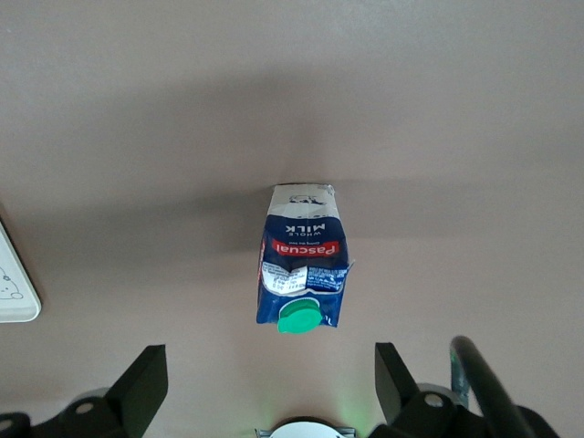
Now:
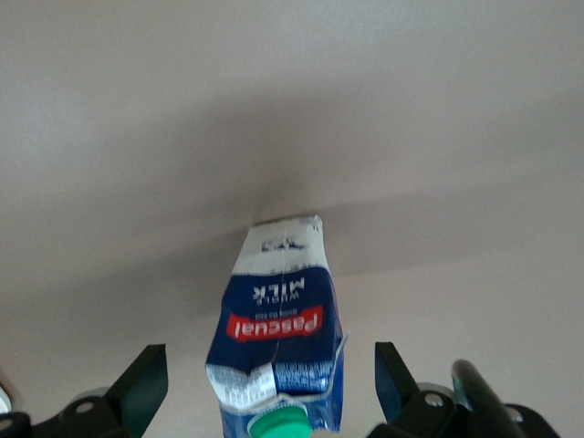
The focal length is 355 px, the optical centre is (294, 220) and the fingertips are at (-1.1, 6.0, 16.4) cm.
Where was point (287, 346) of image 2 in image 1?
[314, 260]
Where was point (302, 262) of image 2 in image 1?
[322, 213]
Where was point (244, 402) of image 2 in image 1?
[284, 289]
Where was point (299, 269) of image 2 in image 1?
[320, 217]
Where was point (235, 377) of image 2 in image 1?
[282, 272]
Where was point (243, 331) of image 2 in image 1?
[281, 249]
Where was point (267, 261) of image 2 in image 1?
[295, 209]
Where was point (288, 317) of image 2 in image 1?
[313, 245]
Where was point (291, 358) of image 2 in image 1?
[319, 266]
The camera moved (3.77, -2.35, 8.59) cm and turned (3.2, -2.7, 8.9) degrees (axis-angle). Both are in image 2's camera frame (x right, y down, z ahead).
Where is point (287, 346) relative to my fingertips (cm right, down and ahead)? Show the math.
In image 1: (314, 260)
Lens distortion: small
With the camera's turn undone = (314, 260) rotated by (-3.2, 2.7, -8.9) degrees = (339, 275)
Shift in y = 275 - 346 = -71 px
Pixels from centre = 275 - 220 = 55 px
Depth = (focal length × move down - pixels from centre × move ahead) / shift = (355 × (-2.35) - 55 × 8.59) / (-71) = (-834.25 - 472.45) / (-71) = -1306.7 / (-71) = 18.4 cm
Right of the camera = (x - centre x) × depth / focal length = (287 - 294) × 18.4 / 355 = -0.4 cm
Down from the camera = (y - centre y) × depth / focal length = (346 - 220) × 18.4 / 355 = 6.5 cm
From the fingertips = (right, down, depth) - fingertips = (-0.4, 6.5, 18.4) - (-1.1, 6.0, 16.4) = (0.7, 0.5, 2.0) cm
Is that point where the fingertips would close? no
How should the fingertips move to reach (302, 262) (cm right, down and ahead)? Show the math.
In image 1: (322, 213)
Lens distortion: small
With the camera's turn undone = (322, 213) rotated by (-3.2, 2.7, -8.9) degrees = (339, 227)
Shift in x = 339 - 302 = 37 px
Pixels from centre = 339 - 294 = 45 px
Depth = (focal length × move right - pixels from centre × move ahead) / shift = (355 × 3.77 - 45 × 8.59) / 37 = (1338.35 - 386.55) / 37 = 951.8 / 37 = 25.7 cm
Right of the camera = (x - centre x) × depth / focal length = (302 - 294) × 25.7 / 355 = 0.6 cm
Down from the camera = (y - centre y) × depth / focal length = (262 - 220) × 25.7 / 355 = 3.0 cm
From the fingertips = (right, down, depth) - fingertips = (0.6, 3.0, 25.7) - (-1.1, 6.0, 16.4) = (1.7, -3.0, 9.3) cm
Is that point where the fingertips would close? no
